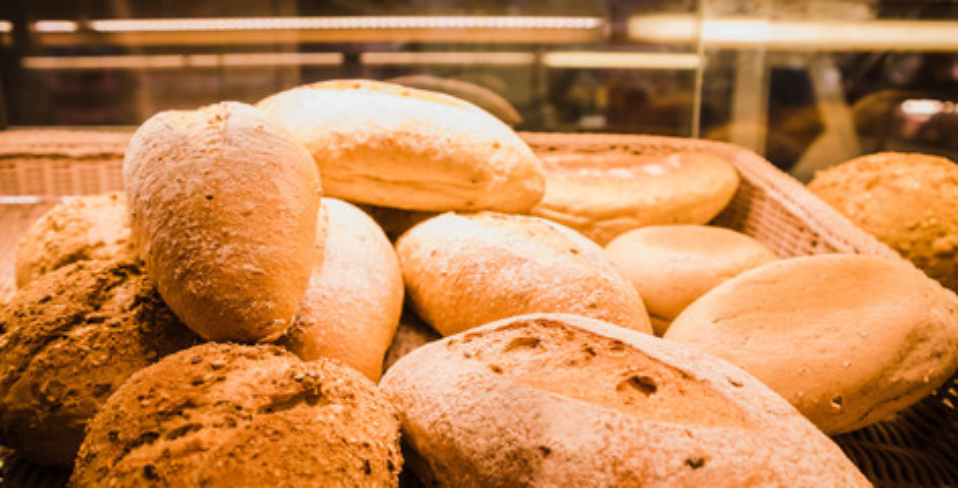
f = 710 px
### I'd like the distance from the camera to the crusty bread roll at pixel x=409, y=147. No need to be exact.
About 36 centimetres.

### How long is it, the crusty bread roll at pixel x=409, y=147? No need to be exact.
It measures roughly 15 centimetres.

